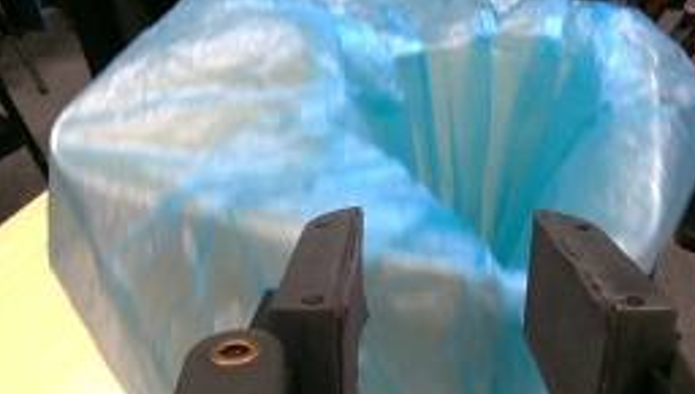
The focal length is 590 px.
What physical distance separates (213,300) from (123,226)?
32 mm

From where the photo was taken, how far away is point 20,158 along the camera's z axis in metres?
1.877

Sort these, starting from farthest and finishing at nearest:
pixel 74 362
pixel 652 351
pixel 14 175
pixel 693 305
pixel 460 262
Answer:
pixel 14 175
pixel 693 305
pixel 74 362
pixel 460 262
pixel 652 351

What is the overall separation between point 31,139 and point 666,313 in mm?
1418

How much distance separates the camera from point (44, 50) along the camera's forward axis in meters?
2.547

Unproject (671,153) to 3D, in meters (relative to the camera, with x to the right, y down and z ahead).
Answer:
(0.092, -0.012, 0.161)

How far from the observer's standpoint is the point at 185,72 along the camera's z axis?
0.594 ft

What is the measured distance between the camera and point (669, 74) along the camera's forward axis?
185 millimetres

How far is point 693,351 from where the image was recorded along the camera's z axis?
65 mm

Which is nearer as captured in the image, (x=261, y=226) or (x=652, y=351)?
(x=652, y=351)

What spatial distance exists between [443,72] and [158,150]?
103mm

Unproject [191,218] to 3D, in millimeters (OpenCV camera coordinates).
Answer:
(-38, 6, 148)

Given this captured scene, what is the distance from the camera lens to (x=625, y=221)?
0.484ft

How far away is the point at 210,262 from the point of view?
145mm

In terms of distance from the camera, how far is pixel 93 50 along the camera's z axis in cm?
173.5

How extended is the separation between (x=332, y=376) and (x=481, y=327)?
0.049 metres

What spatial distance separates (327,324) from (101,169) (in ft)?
0.350

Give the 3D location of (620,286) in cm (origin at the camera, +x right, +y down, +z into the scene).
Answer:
(3.6, 1.2, 7.5)

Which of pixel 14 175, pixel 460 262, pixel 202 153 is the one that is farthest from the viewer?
pixel 14 175

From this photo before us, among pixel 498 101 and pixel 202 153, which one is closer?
pixel 202 153

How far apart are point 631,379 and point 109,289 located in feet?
0.447

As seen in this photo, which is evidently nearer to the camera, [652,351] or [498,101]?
[652,351]

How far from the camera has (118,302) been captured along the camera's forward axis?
0.163m
